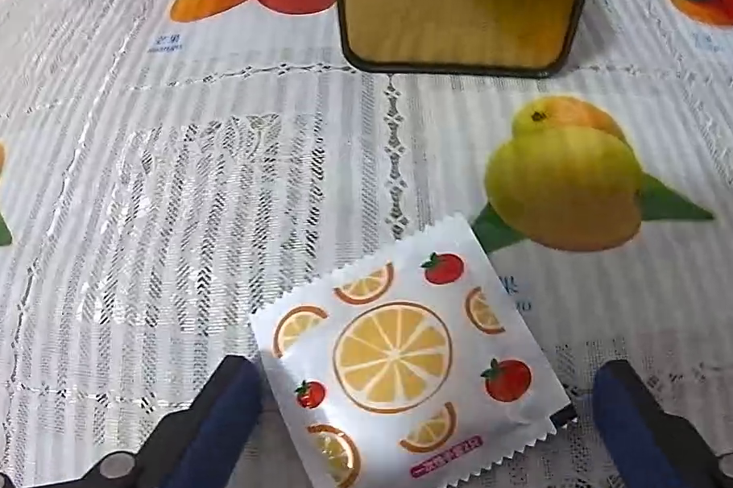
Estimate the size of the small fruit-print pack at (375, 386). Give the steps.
Actual size ≈ 6.6 cm
Edge pixels: (288, 429), (520, 315)
Size in the image = sqrt((520 - 288)^2 + (429 - 315)^2) = 258 px
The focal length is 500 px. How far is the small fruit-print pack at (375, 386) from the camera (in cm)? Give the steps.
Depth = focal length * actual size / size in the image = 500 * 6.6 / 258 = 12.8 cm
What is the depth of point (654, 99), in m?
0.173
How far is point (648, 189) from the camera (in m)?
0.151
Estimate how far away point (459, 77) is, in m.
0.173
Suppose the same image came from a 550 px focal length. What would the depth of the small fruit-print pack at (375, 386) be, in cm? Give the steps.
Depth = focal length * actual size / size in the image = 550 * 6.6 / 258 = 14.1 cm
